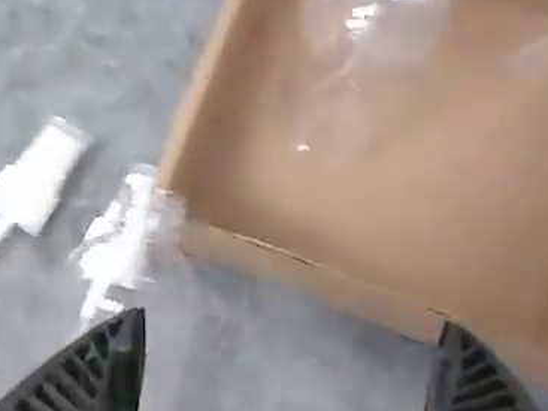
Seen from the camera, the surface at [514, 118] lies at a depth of 29.4 cm.
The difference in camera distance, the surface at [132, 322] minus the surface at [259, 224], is -14.9 cm.
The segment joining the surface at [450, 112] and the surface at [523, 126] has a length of 3.1 cm.
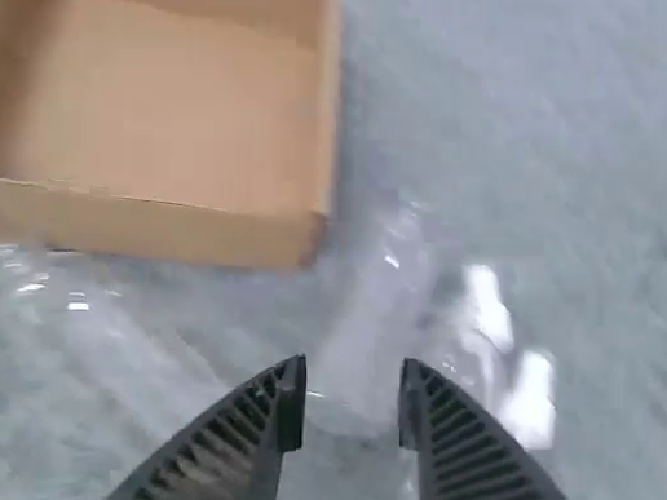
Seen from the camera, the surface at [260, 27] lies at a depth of 35.7 cm.
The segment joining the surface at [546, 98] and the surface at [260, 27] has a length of 18.2 cm.
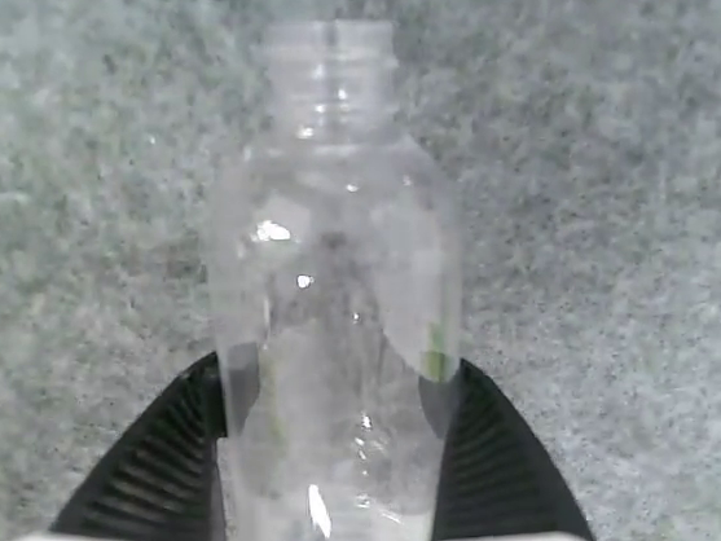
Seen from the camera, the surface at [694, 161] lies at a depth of 13.0 cm.
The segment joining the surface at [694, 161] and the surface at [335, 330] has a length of 8.8 cm.
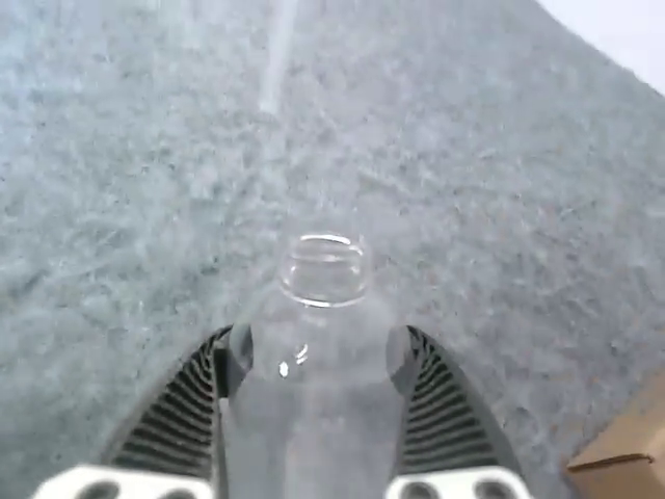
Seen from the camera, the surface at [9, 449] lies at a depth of 18.1 cm.
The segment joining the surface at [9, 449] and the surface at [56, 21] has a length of 25.6 cm.
